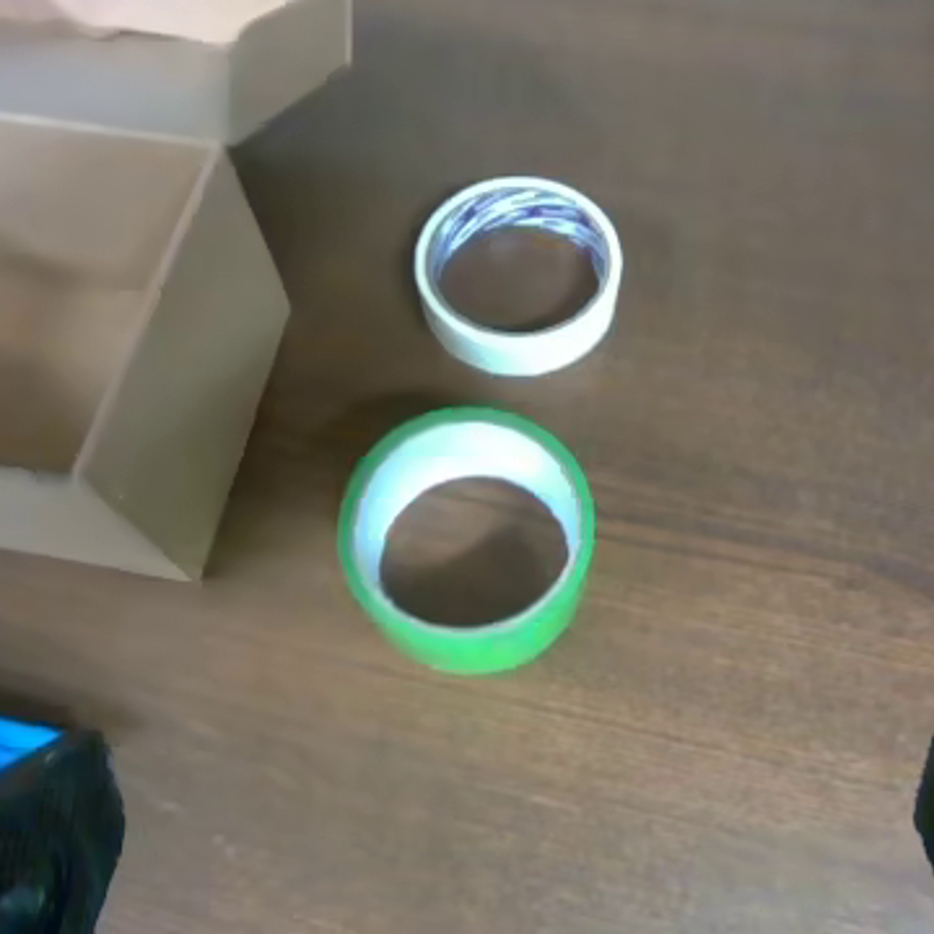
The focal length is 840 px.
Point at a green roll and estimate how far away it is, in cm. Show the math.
Location: (457, 442)
Opposite edges: (424, 662), (507, 413)
Size in the image = √((507 − 424)² + (662 − 413)²) = 262 px
Real size ≈ 9.2 cm
Depth = focal length × real size / size in the image = 840 × 9.2 / 262 = 29.5 cm
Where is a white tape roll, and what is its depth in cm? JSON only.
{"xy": [502, 203], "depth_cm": 39.6}
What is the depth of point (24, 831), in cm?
7.7
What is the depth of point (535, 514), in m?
0.347
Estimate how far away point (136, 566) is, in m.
0.325
